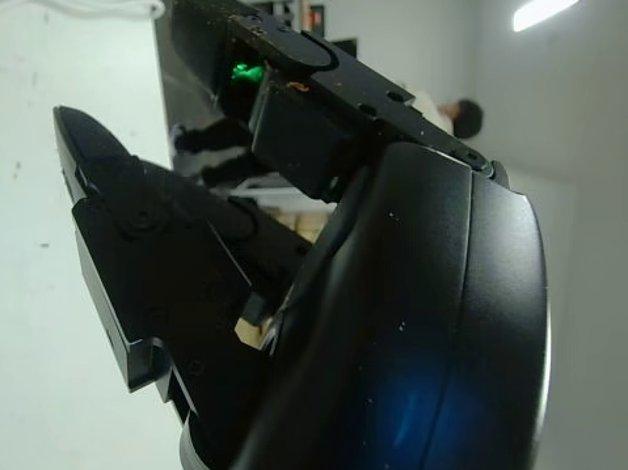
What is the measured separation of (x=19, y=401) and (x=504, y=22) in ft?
11.141

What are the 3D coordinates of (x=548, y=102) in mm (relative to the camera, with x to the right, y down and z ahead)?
(1495, -851, 2710)

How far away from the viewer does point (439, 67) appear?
3057 millimetres

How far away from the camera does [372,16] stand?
2.965m

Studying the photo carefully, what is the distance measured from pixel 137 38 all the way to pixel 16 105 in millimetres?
185

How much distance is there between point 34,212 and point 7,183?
0.094ft

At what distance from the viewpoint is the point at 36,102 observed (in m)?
0.264

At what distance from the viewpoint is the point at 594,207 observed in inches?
101.90

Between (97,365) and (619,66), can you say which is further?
(619,66)

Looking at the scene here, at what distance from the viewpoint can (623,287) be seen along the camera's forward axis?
8.262 ft

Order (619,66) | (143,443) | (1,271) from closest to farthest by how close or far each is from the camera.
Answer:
(1,271) < (143,443) < (619,66)

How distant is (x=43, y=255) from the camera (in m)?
0.271

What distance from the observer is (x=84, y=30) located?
0.313 metres

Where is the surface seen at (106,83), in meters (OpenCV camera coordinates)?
(-0.191, -0.141, 0.343)

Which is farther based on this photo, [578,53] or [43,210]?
[578,53]

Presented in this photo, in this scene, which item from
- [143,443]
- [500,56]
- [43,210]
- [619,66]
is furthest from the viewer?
[500,56]

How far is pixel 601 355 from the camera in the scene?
2.615 m

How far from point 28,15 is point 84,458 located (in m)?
0.354

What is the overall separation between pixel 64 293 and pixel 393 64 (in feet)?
10.484

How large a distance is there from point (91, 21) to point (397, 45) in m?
3.081

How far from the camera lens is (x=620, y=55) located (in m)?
2.436

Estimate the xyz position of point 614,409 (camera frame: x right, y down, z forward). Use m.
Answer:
(1.806, 1.055, 2.579)

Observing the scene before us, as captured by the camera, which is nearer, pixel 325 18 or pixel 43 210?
pixel 43 210
